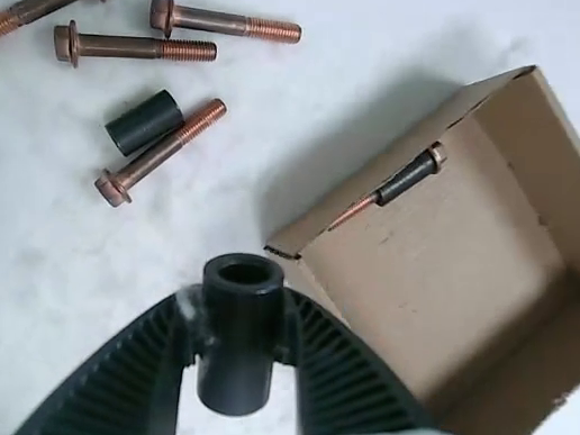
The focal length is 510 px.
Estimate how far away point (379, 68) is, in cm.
27.0
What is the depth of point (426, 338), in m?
0.285
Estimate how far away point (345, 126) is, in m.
0.268
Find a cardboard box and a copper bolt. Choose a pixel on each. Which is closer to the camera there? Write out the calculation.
Cardboard box: at (469, 281), depth ~ 28.8 cm
Copper bolt: at (114, 186), depth ~ 23.0 cm
Comparison: 23.0 < 28.8
Answer: copper bolt
